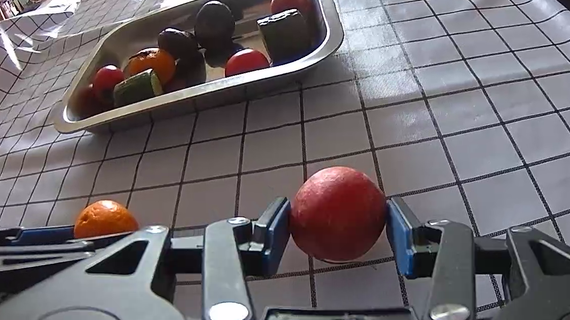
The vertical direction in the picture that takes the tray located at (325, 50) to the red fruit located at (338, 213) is down.
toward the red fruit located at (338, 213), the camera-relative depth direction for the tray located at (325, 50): closer
